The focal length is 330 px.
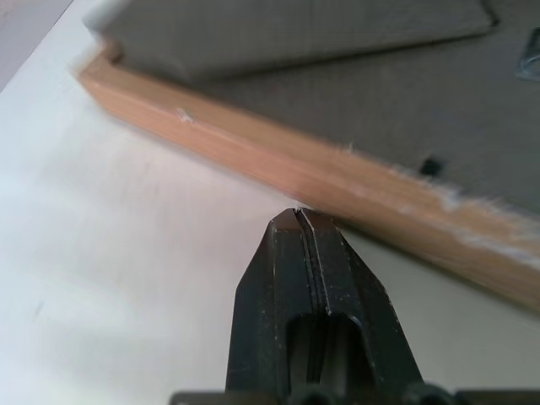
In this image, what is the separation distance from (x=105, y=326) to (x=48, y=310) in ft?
0.07

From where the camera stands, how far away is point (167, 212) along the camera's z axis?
0.352 feet

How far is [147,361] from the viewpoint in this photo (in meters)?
0.09

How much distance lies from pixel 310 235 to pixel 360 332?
0.02 metres

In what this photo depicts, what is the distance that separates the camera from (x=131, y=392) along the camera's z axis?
86mm

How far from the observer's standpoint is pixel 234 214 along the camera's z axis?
0.10 meters

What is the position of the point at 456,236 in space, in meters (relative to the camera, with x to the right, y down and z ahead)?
(0.039, 0.007, 0.069)

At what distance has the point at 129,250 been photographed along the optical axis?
0.339ft

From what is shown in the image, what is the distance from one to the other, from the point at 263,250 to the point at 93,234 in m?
0.07

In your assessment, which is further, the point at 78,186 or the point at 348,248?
the point at 78,186

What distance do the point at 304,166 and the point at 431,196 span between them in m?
0.03

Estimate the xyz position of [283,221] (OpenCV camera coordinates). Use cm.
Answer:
(0.3, 0.4, 7.6)

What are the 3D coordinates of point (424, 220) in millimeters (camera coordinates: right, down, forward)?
(33, 4, 70)

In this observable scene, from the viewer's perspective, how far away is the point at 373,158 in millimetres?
78

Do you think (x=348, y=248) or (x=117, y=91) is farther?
(x=117, y=91)

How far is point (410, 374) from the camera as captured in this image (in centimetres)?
5.5

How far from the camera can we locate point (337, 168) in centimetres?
7.6

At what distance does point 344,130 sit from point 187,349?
7.1 cm

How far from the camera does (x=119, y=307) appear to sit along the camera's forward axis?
96 mm

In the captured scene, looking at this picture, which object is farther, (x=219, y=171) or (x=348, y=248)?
(x=219, y=171)
